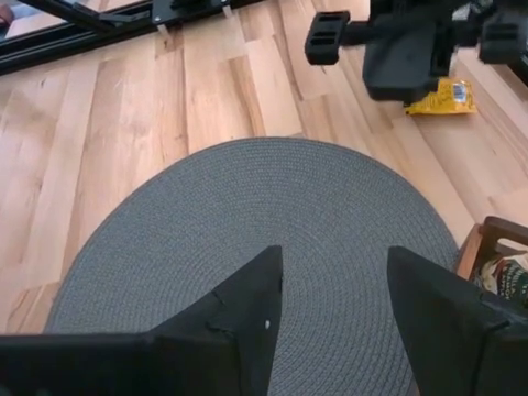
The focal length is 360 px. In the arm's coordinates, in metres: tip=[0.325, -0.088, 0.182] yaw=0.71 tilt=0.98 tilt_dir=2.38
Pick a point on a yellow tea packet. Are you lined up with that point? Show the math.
Yellow tea packet: at (451, 100)
Going straight down, the gripper lands at: (359, 371)
Offset right in the image ~ 0.121 m
Offset up in the image ~ 0.261 m
Image right, in the arm's axes = (cos(yaw), sin(yaw)) = (cos(0.71), sin(0.71)) = (0.758, 0.652)
Image up, in the arm's axes = (-sin(yaw), cos(yaw)) = (-0.652, 0.758)
Move = offset right * image right + offset up * image up = 0.121 * (0.758, 0.652) + 0.261 * (-0.652, 0.758) = (-0.078, 0.277) m
Target = tip + move = (0.325, -0.088) + (-0.078, 0.277) = (0.247, 0.189) m
Distance to move = sqrt((-0.078)**2 + 0.277**2) = 0.288 m
Lined up (within 0.02 m)? 0.288 >= 0.02, so no
